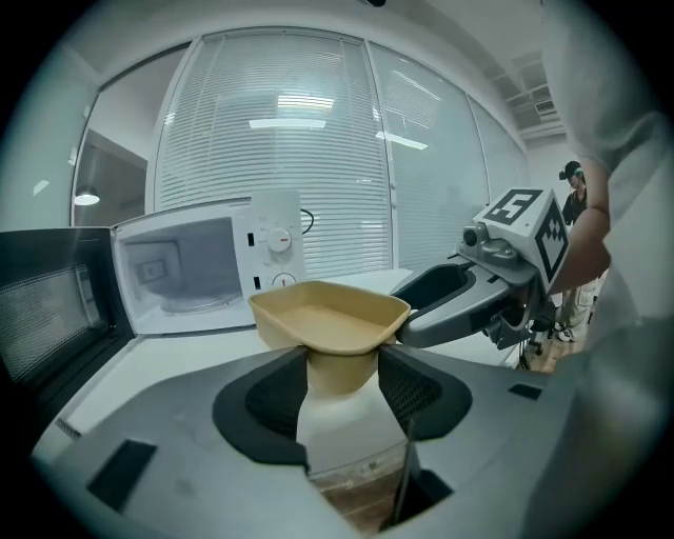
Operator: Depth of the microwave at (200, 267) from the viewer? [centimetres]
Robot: 44.5 cm.
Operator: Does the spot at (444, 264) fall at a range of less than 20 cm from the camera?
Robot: Yes.
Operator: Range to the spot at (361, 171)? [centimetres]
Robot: 66.0 cm.
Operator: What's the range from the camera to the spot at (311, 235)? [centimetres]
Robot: 64.5 cm.
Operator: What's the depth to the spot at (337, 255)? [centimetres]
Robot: 69.2 cm.
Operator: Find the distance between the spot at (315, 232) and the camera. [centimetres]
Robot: 64.8 cm.
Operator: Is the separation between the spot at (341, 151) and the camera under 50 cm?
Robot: No.
